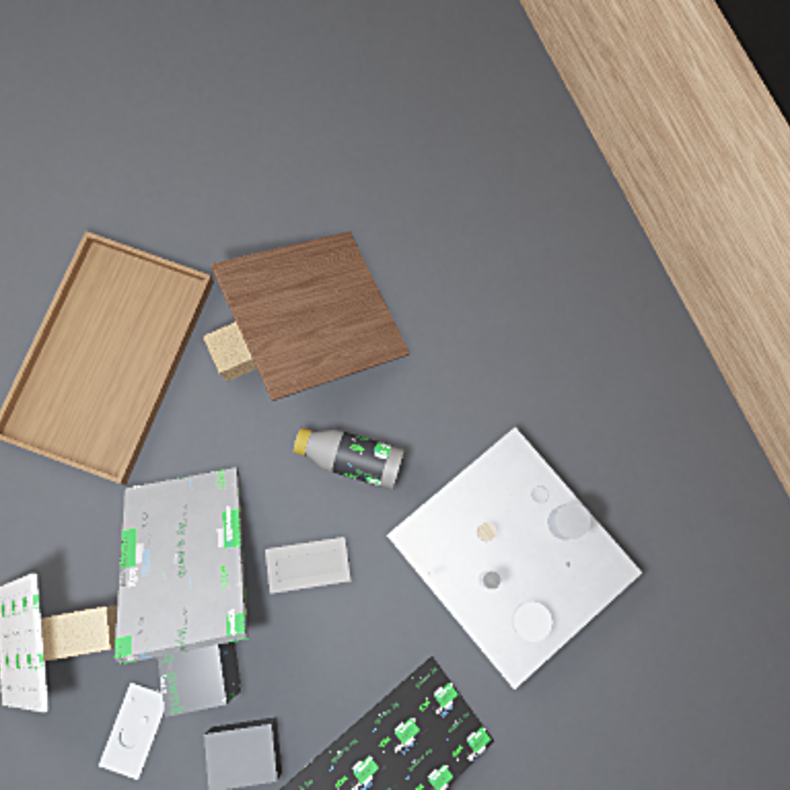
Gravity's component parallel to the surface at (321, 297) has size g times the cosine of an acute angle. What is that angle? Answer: 66°
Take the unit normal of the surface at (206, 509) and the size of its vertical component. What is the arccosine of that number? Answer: 29°
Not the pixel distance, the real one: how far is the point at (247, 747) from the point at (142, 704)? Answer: 12.7 centimeters
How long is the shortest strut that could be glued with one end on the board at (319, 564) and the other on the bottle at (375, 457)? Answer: 6.5 centimeters
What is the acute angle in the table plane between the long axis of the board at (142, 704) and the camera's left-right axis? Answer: 71°
